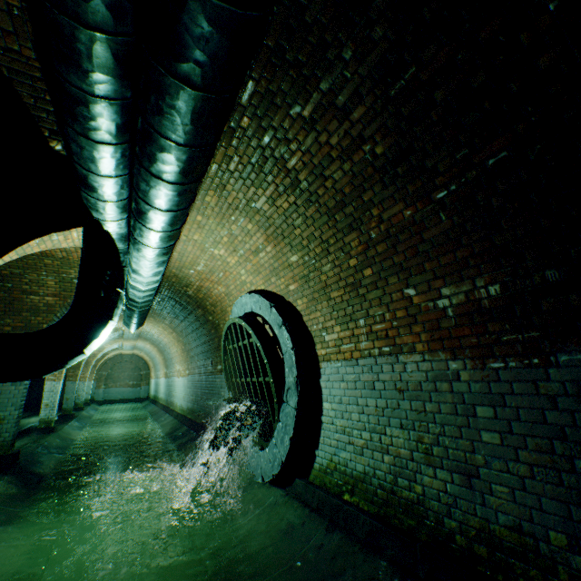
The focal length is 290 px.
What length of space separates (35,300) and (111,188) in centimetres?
579

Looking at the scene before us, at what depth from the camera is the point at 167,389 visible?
58.6 ft

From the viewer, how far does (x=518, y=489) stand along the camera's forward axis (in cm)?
207

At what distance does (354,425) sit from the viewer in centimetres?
356

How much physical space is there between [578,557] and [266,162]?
416cm

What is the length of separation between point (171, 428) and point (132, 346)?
1228cm

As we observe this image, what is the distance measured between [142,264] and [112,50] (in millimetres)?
3034

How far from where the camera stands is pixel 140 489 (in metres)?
6.11

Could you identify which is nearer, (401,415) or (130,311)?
(401,415)

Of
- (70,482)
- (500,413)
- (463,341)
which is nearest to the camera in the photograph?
(500,413)

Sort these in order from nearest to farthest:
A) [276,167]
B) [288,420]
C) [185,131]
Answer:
[185,131]
[276,167]
[288,420]

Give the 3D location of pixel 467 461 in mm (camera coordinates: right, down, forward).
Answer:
(1456, 1404, 2383)

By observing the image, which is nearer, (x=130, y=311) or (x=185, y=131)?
(x=185, y=131)

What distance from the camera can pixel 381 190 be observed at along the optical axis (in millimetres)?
2934

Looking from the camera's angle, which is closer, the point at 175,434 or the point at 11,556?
the point at 11,556

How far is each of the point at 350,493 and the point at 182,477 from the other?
4.47 m

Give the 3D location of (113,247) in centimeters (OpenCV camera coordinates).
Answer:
(-261, -64, 429)

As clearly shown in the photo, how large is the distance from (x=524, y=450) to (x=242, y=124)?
381 cm

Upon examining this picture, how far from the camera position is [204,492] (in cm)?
540

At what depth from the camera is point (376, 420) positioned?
3.27m

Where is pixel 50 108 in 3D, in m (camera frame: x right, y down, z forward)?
(-2.32, -1.76, 2.81)

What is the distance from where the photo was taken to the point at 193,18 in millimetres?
1423

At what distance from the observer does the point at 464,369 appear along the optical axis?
247 cm
